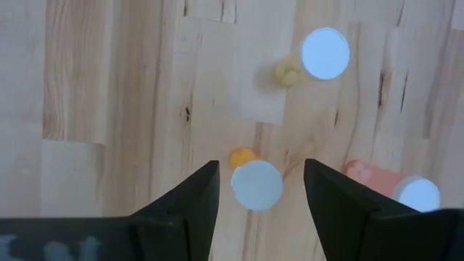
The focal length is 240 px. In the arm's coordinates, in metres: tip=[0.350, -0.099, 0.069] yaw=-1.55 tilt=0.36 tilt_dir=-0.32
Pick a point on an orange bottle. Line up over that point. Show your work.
Orange bottle: at (254, 184)
Spot straight below the gripper: (249, 166)
Gap right in the picture ≈ 0.003 m
Gap up in the picture ≈ -0.010 m
Picture right, in the arm's axes = (cos(yaw), sin(yaw)) = (cos(-1.55), sin(-1.55)) = (0.021, -1.000)
Picture up, in the arm's axes = (-sin(yaw), cos(yaw)) = (1.000, 0.021)
Move = gap right · picture right + gap up · picture up = 0.003 · (0.021, -1.000) + (-0.010) · (1.000, 0.021) = (-0.010, -0.003) m
New position = tip + move = (0.350, -0.099) + (-0.010, -0.003) = (0.340, -0.102) m
Distance to move = √((-0.010)² + (-0.003)²) = 0.010 m
Lined up to begin with (within 0.02 m)? 0.010 < 0.02, so yes
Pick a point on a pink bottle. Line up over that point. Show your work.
Pink bottle: at (415, 193)
Spot straight below the gripper: (249, 166)
Gap right in the picture ≈ 0.101 m
Gap up in the picture ≈ -0.019 m
Picture right, in the arm's axes = (cos(yaw), sin(yaw)) = (cos(-1.55), sin(-1.55)) = (0.021, -1.000)
Picture up, in the arm's axes = (-sin(yaw), cos(yaw)) = (1.000, 0.021)
Move = gap right · picture right + gap up · picture up = 0.101 · (0.021, -1.000) + (-0.019) · (1.000, 0.021) = (-0.017, -0.101) m
New position = tip + move = (0.350, -0.099) + (-0.017, -0.101) = (0.333, -0.200) m
Distance to move = √((-0.017)² + (-0.101)²) = 0.102 m
Lined up to begin with (within 0.02 m)? 0.102 ≥ 0.02, so no
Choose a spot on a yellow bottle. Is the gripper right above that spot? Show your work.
Yellow bottle: at (324, 54)
Spot straight below the gripper: (249, 166)
Gap right in the picture ≈ 0.039 m
Gap up in the picture ≈ 0.059 m
Picture right, in the arm's axes = (cos(yaw), sin(yaw)) = (cos(-1.55), sin(-1.55)) = (0.021, -1.000)
Picture up, in the arm's axes = (-sin(yaw), cos(yaw)) = (1.000, 0.021)
Move = gap right · picture right + gap up · picture up = 0.039 · (0.021, -1.000) + 0.059 · (1.000, 0.021) = (0.060, -0.038) m
New position = tip + move = (0.350, -0.099) + (0.060, -0.038) = (0.410, -0.137) m
Distance to move = √(0.060² + (-0.038)²) = 0.071 m
Lined up (within 0.02 m)? 0.071 ≥ 0.02, so no
